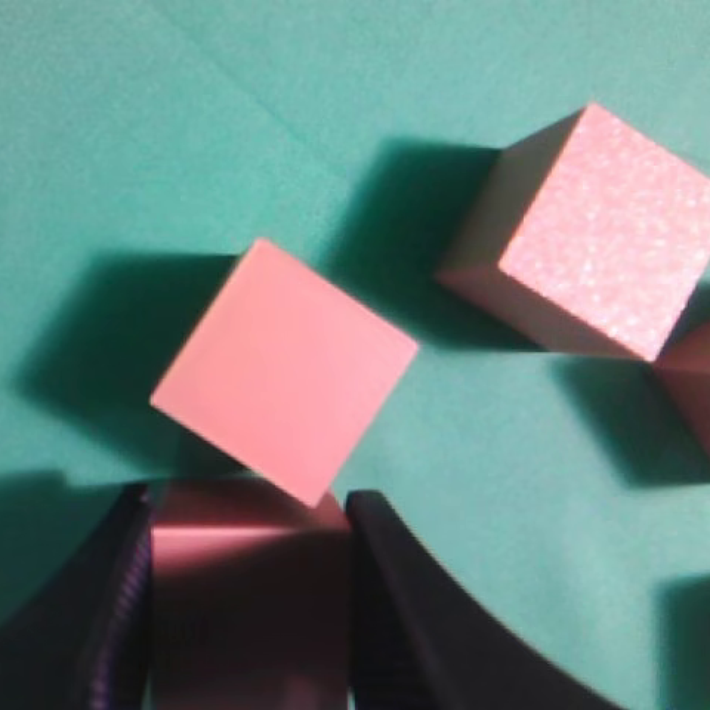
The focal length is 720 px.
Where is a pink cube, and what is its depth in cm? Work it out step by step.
Location: (592, 230)
Edges: (487, 182), (691, 290)
Size in pixels = sqrt((691 - 487)^2 + (290 - 182)^2) = 231 px
Physical size: about 3.9 cm
Distance = focal length * physical size / size in pixels = 720 * 3.9 / 231 = 12.2 cm
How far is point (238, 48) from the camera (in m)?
0.14
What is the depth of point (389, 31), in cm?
14.1
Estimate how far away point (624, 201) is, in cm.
11.5
